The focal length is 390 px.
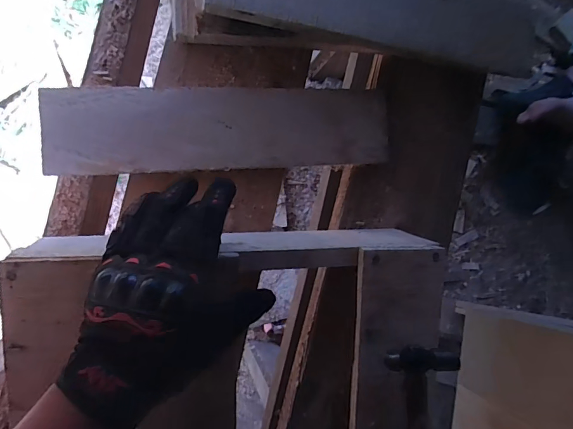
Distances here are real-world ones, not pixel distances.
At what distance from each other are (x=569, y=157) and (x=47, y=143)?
153.6 centimetres

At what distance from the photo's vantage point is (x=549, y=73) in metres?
1.35

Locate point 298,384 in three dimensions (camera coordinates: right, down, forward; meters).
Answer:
(0.014, 0.199, 0.460)

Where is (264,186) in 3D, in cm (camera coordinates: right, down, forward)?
(-2.6, -3.3, 46.4)

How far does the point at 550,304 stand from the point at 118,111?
1.47 metres

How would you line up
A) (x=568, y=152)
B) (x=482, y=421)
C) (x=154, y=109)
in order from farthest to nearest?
1. (x=568, y=152)
2. (x=482, y=421)
3. (x=154, y=109)

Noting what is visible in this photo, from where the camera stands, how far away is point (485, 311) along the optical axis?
43.15 inches

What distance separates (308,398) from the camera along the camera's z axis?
17.92 inches

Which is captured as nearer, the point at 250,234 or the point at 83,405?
the point at 83,405

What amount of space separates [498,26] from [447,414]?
41.69 inches

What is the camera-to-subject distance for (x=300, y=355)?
47.3 centimetres

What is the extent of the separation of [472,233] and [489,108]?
0.41 m

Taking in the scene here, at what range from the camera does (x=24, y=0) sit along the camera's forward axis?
5.470 feet

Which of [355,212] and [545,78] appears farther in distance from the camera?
[545,78]

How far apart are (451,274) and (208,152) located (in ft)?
3.43

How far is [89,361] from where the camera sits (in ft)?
0.83

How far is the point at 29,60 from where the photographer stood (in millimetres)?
1611

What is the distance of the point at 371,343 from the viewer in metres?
0.38

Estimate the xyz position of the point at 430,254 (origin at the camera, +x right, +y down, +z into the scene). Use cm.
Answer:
(14.2, 3.9, 39.0)

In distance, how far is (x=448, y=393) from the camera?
1.13 meters

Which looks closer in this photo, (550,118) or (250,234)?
(250,234)

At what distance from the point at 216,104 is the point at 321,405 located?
0.36m

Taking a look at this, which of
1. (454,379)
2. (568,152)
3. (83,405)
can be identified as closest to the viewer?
(83,405)
